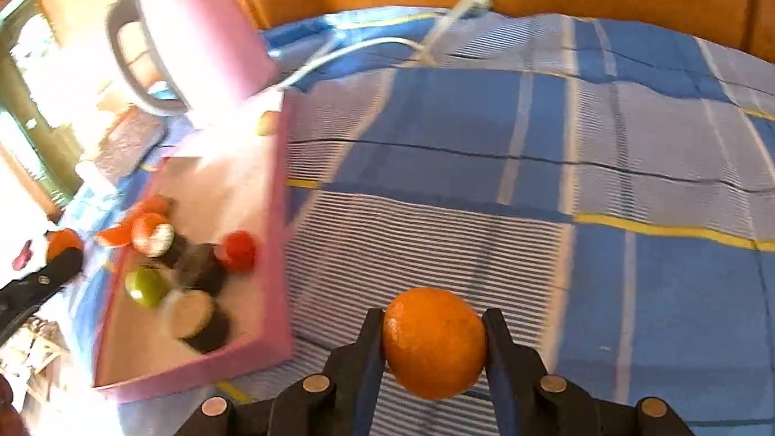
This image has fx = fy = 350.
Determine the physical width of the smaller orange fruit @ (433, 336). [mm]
31
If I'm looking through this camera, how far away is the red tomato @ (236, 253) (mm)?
190
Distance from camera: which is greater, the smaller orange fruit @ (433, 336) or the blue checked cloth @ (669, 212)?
blue checked cloth
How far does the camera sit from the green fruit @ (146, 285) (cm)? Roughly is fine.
19
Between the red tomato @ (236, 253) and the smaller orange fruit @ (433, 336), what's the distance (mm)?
155
